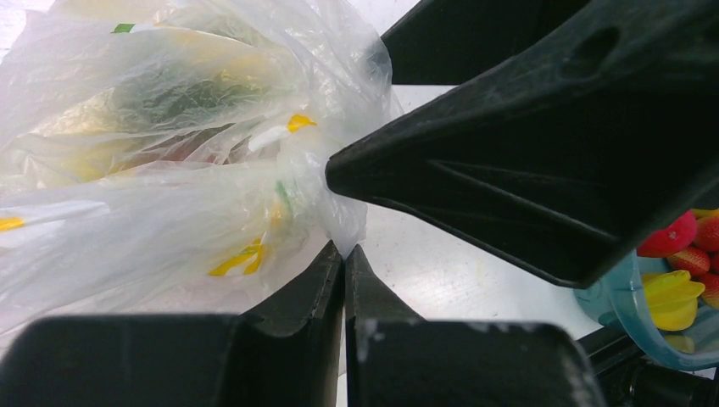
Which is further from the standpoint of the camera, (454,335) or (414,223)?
(414,223)

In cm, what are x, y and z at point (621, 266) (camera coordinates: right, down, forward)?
(22.7, 5.0, 31.2)

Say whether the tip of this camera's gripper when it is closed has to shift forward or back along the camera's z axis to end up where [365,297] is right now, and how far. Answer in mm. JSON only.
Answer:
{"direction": "back", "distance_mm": 62}

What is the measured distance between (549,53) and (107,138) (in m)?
0.22

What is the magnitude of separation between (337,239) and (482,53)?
8.7 centimetres

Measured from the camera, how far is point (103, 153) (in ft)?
0.67

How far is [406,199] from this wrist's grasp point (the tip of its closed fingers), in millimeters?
48

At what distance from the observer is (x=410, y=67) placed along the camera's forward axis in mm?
145

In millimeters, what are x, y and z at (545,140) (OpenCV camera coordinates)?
(39, -14, 75)

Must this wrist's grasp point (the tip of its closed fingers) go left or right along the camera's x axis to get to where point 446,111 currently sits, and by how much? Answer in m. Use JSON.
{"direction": "right", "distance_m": 0.025}

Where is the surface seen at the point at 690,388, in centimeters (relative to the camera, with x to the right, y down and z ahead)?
(32.0, 17.3, 34.9)

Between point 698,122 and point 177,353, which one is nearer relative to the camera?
point 177,353

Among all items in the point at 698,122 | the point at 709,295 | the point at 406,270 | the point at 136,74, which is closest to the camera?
the point at 698,122

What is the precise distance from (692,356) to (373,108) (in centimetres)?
38.1

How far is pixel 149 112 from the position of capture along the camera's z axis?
0.21 m

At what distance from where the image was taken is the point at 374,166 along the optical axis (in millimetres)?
102

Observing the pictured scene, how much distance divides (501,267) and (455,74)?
0.26 metres

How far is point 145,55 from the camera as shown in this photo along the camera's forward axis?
20.9cm

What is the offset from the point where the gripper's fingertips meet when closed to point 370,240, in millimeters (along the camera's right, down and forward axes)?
(17, 10, 161)

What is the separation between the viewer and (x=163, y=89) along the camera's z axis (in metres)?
0.21

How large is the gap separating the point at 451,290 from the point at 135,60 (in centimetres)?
29.6

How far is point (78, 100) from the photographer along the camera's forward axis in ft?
0.69

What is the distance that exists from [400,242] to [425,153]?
0.24 meters

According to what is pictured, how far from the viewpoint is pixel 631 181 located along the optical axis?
0.07m

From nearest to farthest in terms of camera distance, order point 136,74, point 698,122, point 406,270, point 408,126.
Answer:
1. point 698,122
2. point 408,126
3. point 136,74
4. point 406,270

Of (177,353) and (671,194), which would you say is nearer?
(177,353)

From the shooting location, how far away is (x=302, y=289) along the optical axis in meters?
0.09
